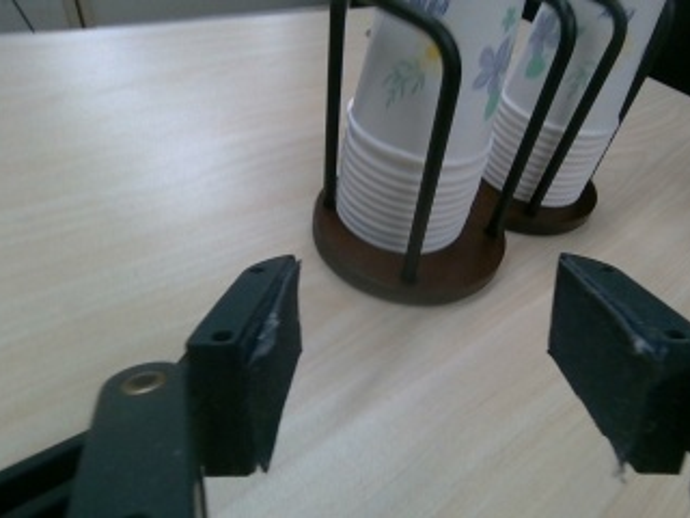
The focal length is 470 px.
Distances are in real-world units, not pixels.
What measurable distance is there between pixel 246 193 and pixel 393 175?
0.340 feet

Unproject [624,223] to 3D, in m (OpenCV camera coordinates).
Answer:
(0.189, -0.024, 0.302)

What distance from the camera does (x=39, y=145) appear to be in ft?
0.937

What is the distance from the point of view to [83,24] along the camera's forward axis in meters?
1.382

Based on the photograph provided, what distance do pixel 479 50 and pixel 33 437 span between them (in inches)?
8.28

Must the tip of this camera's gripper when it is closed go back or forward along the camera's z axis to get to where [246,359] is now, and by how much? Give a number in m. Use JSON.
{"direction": "back", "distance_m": 0.041}

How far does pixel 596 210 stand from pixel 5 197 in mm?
349

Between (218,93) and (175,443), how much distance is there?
34.4 centimetres

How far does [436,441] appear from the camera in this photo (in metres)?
0.180

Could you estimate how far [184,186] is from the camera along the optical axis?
27.5 centimetres

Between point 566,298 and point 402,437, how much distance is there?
111 millimetres

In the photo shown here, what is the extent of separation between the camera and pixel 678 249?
288mm

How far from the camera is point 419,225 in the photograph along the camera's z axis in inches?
7.84

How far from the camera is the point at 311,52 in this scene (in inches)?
17.27

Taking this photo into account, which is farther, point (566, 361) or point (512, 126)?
point (512, 126)

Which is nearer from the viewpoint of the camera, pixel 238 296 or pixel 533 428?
pixel 238 296

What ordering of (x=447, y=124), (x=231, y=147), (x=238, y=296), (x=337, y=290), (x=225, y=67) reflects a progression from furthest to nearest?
(x=225, y=67) > (x=231, y=147) > (x=337, y=290) > (x=447, y=124) > (x=238, y=296)

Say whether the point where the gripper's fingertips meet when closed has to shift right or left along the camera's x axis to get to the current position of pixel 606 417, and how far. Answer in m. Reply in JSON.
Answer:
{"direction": "right", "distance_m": 0.027}

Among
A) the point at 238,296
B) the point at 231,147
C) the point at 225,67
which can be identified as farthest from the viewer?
the point at 225,67

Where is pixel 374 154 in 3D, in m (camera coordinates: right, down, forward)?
(0.013, -0.047, 0.209)

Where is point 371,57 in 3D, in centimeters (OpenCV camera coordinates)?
(1.1, -8.4, 19.3)

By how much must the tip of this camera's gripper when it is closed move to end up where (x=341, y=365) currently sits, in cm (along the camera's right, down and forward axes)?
(-2.0, 3.8, 8.8)

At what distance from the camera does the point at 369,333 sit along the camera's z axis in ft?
0.704

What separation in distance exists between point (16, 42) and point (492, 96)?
37.5 cm

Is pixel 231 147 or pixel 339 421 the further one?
pixel 231 147

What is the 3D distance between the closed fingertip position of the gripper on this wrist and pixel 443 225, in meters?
0.123

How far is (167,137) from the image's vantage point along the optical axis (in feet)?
1.011
